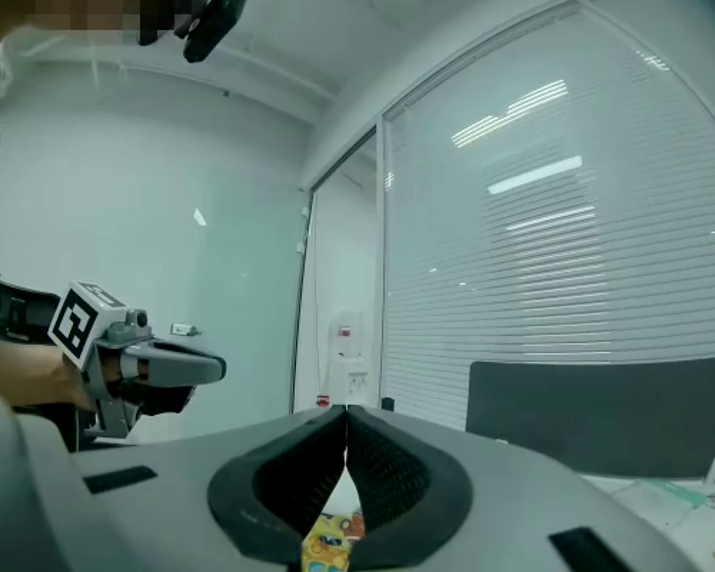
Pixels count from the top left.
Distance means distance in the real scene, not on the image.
The spot at (538, 369) lies at a distance from the spot at (176, 289) of about 1.88 meters.
Seen from the camera, the spot at (176, 289) lies at a depth of 1.22 meters.
The camera is separated from the spot at (465, 255) by 0.66 meters.
Measured from the camera, the spot at (466, 328) is 0.61 meters away.
